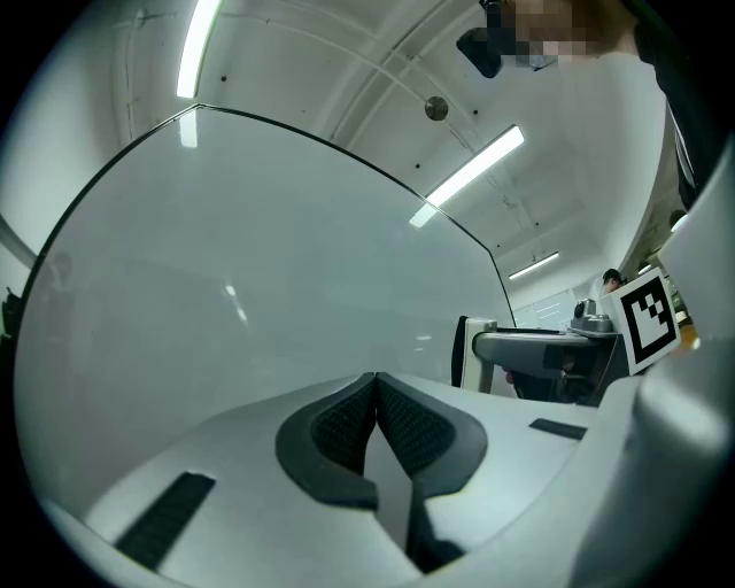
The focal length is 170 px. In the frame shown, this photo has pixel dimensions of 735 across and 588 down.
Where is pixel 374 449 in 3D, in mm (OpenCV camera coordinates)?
(6, 189, 163)

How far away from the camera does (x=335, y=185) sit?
296 millimetres

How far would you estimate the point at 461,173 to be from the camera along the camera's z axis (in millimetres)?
1339

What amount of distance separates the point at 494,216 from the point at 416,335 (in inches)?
142.85

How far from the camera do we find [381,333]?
234 millimetres

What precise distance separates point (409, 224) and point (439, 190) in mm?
1554

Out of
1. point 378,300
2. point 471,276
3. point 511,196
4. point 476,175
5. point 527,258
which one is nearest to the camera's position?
point 378,300

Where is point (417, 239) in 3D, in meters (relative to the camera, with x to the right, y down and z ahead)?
(0.108, -0.117, 0.376)

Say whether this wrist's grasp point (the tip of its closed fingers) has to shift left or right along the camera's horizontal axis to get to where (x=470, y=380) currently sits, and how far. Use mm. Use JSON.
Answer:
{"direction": "right", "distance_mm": 88}

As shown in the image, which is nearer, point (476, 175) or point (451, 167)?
point (476, 175)

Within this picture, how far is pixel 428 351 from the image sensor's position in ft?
0.89

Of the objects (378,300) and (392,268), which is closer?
(378,300)

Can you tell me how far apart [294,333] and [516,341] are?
207 millimetres

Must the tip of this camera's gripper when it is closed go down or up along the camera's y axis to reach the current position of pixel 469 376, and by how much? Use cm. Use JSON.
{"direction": "down", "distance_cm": 2.9}

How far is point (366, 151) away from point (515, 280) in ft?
15.77

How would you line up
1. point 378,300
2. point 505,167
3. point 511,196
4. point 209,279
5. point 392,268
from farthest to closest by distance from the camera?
point 511,196 > point 505,167 > point 392,268 > point 378,300 > point 209,279

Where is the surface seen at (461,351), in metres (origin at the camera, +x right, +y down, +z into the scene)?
(0.091, 0.061, 0.157)

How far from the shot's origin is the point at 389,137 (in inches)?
64.29

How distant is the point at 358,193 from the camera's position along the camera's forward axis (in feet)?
1.06

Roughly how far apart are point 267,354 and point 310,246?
144 millimetres

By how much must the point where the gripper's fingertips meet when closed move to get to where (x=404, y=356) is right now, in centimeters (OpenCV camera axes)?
(4.3, 4.3, 13.2)

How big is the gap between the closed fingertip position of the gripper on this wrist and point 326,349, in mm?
96

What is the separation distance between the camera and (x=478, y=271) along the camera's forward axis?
1.731ft

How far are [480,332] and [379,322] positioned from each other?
130 mm

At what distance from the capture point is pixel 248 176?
20.2cm

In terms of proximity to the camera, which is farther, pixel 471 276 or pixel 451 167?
pixel 451 167

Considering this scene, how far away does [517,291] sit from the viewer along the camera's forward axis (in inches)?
152.84
